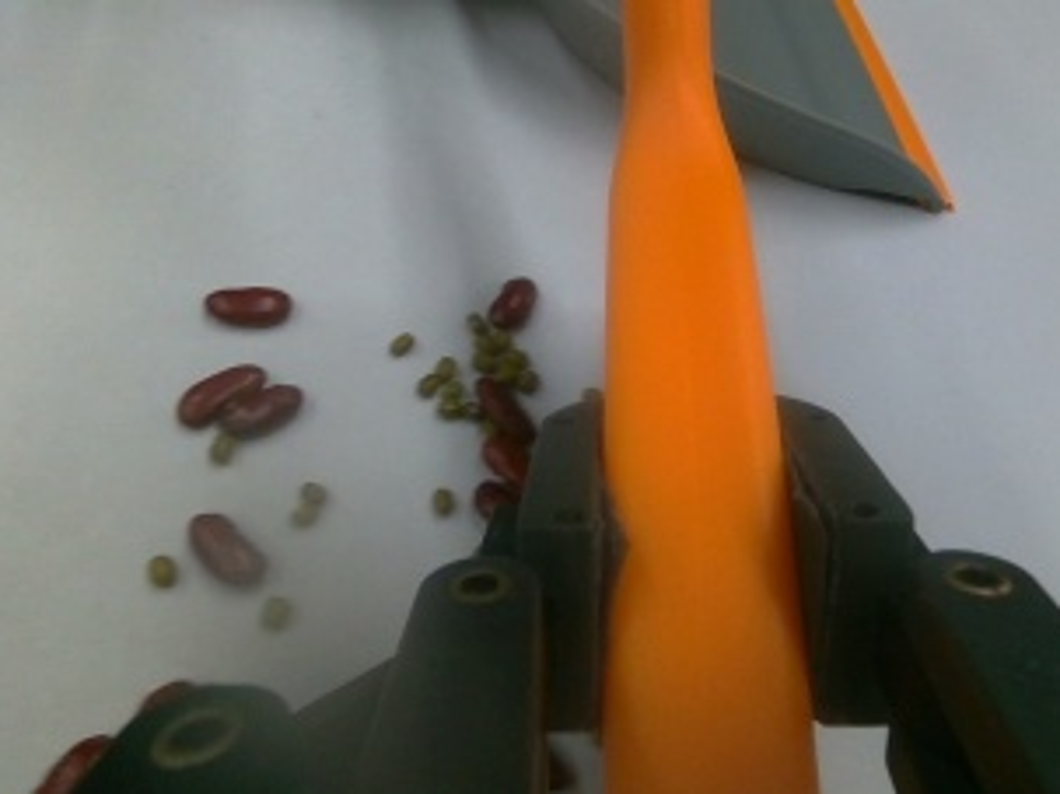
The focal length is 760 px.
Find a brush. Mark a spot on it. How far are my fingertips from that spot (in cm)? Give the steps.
Where the fingertips would meet: at (677, 476), depth ~ 11.2 cm
Brush: at (690, 508), depth ~ 8.3 cm
Ahead = object depth - fingertip depth = 8.3 - 11.2 = -2.9 cm
Right of the fingertips ~ -0.1 cm
Down from the fingertips ~ 0.1 cm
Straight-line distance = sqrt(ahead**2 + right**2 + down**2) = sqrt((-2.9)**2 + (-0.1)**2 + 0.1**2) = 2.9 cm
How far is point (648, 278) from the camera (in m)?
0.097
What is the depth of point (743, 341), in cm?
9.3
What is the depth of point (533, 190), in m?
0.203
